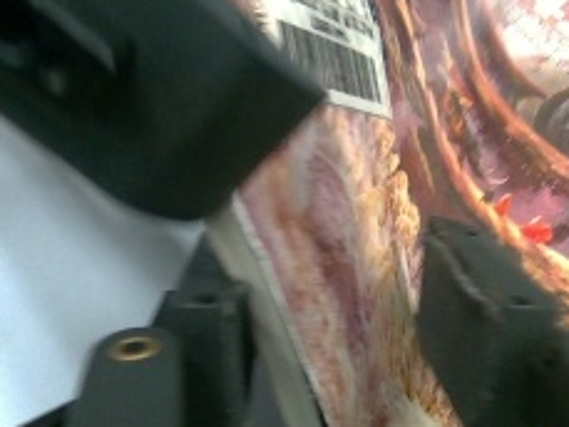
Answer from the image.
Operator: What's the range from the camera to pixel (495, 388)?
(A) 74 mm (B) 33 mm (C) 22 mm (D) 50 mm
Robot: (A)
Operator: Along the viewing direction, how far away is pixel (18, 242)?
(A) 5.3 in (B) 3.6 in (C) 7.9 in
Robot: (A)
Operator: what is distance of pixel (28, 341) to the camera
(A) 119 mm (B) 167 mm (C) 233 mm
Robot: (A)
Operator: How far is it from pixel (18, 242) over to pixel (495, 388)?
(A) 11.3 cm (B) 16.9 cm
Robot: (A)
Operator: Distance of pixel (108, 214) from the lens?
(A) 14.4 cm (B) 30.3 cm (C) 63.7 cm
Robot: (A)
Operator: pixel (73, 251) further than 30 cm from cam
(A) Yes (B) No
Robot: (B)
